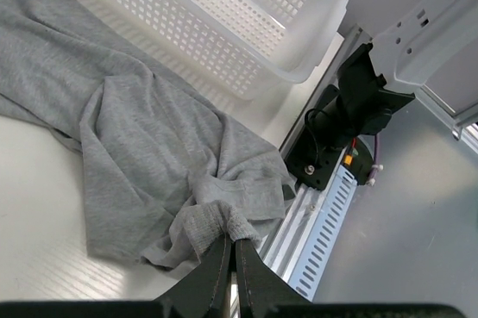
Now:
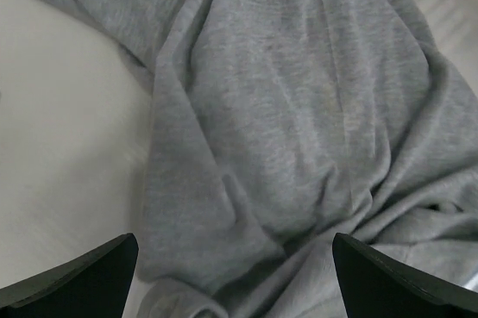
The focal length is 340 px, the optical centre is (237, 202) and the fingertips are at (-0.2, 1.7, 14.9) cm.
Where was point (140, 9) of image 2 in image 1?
[65, 109]
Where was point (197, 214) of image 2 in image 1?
[119, 204]
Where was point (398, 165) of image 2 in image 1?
[221, 160]
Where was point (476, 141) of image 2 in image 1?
[257, 147]
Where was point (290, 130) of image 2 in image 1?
[158, 153]
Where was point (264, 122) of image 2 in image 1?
[143, 150]
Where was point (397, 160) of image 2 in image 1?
[220, 158]
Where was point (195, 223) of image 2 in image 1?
[119, 210]
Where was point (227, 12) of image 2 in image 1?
[110, 104]
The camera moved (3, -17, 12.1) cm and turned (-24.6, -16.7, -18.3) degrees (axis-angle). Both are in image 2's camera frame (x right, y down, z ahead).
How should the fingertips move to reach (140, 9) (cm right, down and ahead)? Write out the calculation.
Match in image 1: (65, 109)
Lens distortion: small
Without the rotation = (65, 109) rotated by (24.6, 16.7, 18.3) degrees = (215, -108)
Parallax in y = -108 - 9 = -117 px
Pixels from centre = -108 - 202 = -310 px
Depth = (focal length * move down - pixels from centre * move ahead) / parallax = (340 * (-17) - (-310) * 12.1) / (-117) = (-5780 - (-3751)) / (-117) = -2029 / (-117) = 17.3 cm
Right of the camera ≈ -5.1 cm
Down from the camera ≈ -10.0 cm
From the fingertips = (right, down, depth) - fingertips = (-5.1, -10.0, 17.3) - (-0.2, 1.7, 14.9) = (-4.9, -11.7, 2.4) cm
If I closed now, would that point be between the fingertips? no
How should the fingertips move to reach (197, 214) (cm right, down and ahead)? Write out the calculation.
Match in image 1: (119, 204)
Lens distortion: small
Without the rotation = (119, 204) rotated by (24.6, 16.7, 18.3) degrees = (245, 30)
Parallax in y = 30 - 214 = -184 px
Pixels from centre = 30 - 202 = -172 px
Depth = (focal length * move down - pixels from centre * move ahead) / parallax = (340 * (-17) - (-172) * 12.1) / (-184) = (-5780 - (-2081.2)) / (-184) = -3698.8 / (-184) = 20.1 cm
Right of the camera = (x - centre x) * depth / focal length = (197 - 237) * 20.1 / 340 = -2.4 cm
Down from the camera = (y - centre y) * depth / focal length = (214 - 202) * 20.1 / 340 = 0.7 cm
From the fingertips = (right, down, depth) - fingertips = (-2.4, 0.7, 20.1) - (-0.2, 1.7, 14.9) = (-2.2, -1.0, 5.2) cm
If I closed now, would that point be between the fingertips? no
